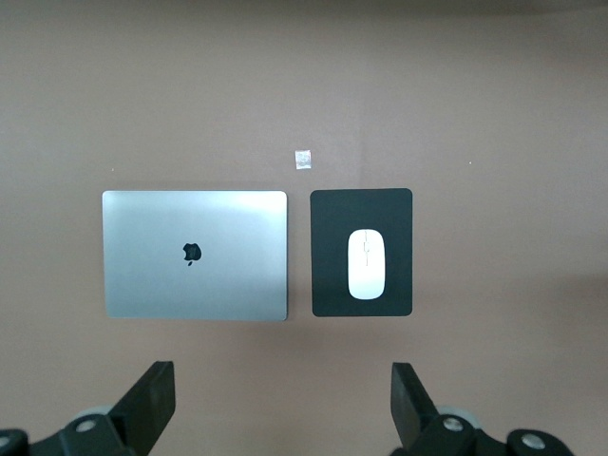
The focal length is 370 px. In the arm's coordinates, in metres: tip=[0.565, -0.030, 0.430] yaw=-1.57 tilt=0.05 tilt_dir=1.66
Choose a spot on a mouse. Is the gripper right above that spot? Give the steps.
Mouse: at (366, 242)
Going straight down, the gripper lands at: (315, 245)
Gap right in the picture ≈ 0.082 m
Gap up in the picture ≈ 0.004 m
Picture right, in the arm's axes = (cos(yaw), sin(yaw)) = (cos(-1.57), sin(-1.57)) = (0.001, -1.000)
Picture up, in the arm's axes = (-sin(yaw), cos(yaw)) = (1.000, 0.001)
Move = gap right × picture right + gap up × picture up = 0.082 × (0.001, -1.000) + 0.004 × (1.000, 0.001) = (0.004, -0.082) m
Goal = tip + move = (0.565, -0.030) + (0.004, -0.082) = (0.569, -0.112) m
Distance to move = √(0.004² + (-0.082)²) = 0.082 m
Lined up (within 0.02 m)? 0.082 ≥ 0.02, so no
